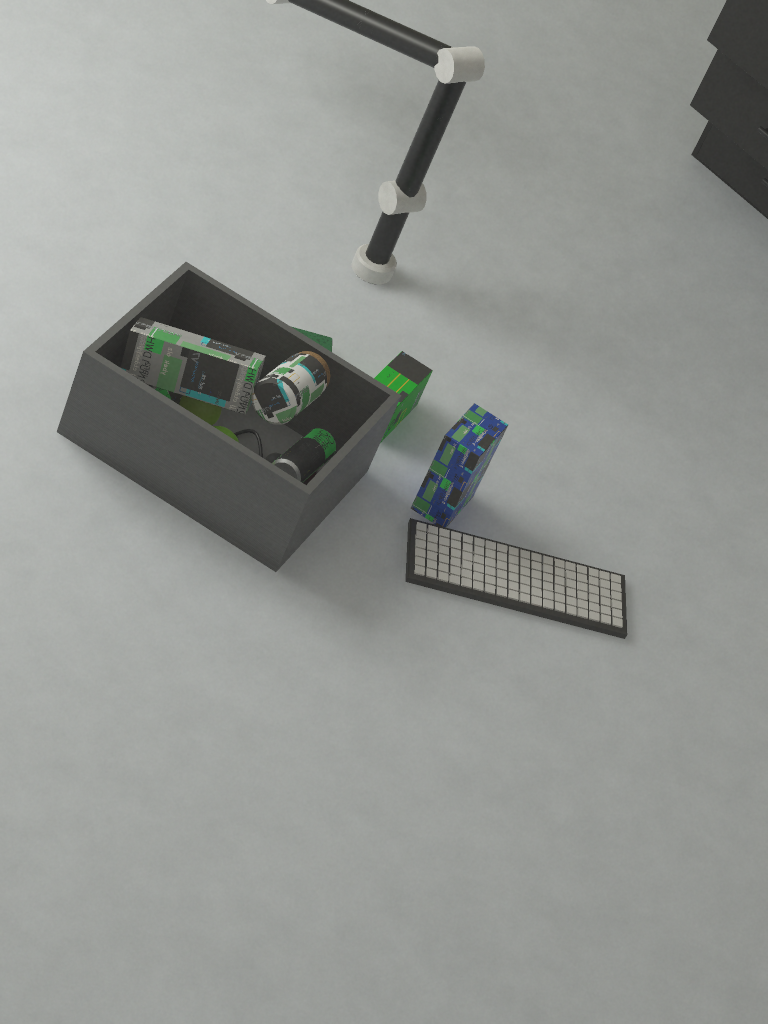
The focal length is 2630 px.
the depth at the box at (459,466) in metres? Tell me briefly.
The camera is 4.02 m from the box at (459,466).
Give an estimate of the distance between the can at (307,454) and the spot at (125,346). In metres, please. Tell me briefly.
Looks like 0.32 m.
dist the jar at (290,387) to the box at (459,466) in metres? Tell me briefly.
About 0.30 m.
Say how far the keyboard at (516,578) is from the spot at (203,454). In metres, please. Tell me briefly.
Looks like 0.54 m.
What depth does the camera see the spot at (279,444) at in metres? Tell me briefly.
Somewhere near 4.12 m.
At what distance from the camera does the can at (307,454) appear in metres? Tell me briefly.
I'd say 3.98 m.
